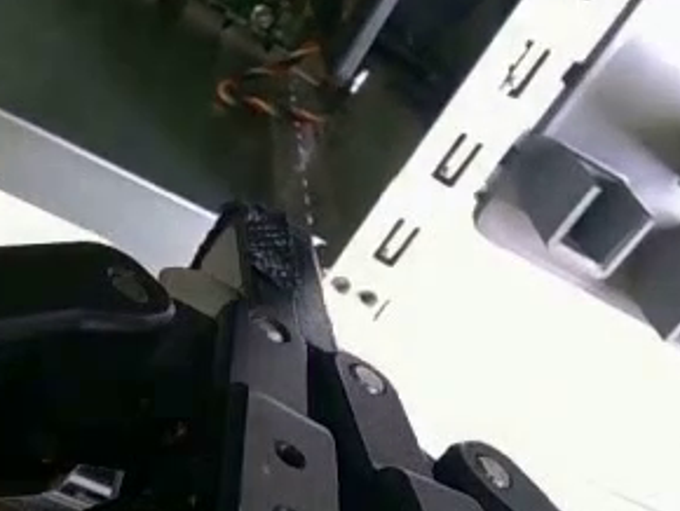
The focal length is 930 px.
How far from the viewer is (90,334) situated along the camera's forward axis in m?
0.10

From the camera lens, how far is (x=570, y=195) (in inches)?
14.14

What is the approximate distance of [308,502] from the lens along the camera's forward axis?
0.280ft

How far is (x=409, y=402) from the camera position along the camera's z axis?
1.452 ft

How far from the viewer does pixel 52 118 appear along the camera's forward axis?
8.17 inches

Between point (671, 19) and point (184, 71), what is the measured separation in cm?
18.8

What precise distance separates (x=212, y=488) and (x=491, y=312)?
348 mm

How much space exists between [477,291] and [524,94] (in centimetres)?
23.1

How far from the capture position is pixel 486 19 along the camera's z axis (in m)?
0.19

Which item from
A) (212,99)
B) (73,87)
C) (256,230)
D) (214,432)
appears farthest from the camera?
(212,99)

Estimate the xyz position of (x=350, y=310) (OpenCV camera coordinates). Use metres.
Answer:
(0.002, 0.013, 0.212)

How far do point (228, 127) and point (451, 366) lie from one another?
0.21 m

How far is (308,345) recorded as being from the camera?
0.13 meters

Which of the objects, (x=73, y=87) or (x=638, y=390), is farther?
(x=638, y=390)

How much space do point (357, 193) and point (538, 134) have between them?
0.17m

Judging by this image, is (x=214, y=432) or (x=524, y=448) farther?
(x=524, y=448)

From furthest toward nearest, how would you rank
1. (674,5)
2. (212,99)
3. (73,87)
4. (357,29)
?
(674,5), (212,99), (73,87), (357,29)

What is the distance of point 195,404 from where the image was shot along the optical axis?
0.350ft

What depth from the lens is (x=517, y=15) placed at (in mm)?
184

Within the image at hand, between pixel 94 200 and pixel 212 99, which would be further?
pixel 212 99

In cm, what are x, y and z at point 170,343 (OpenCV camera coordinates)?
(-2.1, 1.1, 11.2)

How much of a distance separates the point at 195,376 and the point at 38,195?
11.2cm

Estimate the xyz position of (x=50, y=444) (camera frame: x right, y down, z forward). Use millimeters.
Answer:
(-32, 21, 100)
